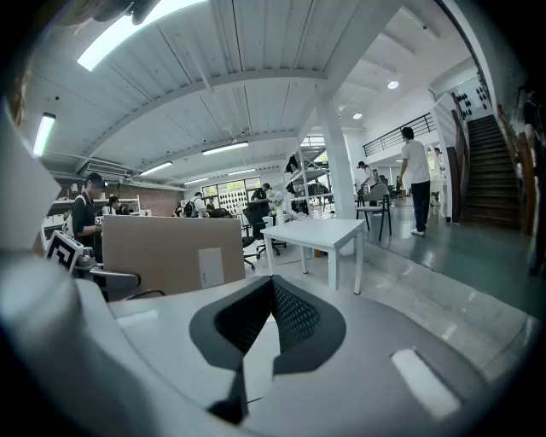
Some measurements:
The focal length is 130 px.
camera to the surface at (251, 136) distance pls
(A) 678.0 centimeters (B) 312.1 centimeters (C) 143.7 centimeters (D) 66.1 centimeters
(B)
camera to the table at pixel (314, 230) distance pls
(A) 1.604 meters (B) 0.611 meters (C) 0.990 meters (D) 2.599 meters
(C)
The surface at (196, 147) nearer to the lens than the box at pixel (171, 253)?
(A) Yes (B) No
(B)
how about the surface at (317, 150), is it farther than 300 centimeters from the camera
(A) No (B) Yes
(A)
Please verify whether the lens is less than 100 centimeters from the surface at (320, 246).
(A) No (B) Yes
(B)
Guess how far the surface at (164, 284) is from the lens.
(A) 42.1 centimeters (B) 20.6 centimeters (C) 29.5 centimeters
(B)
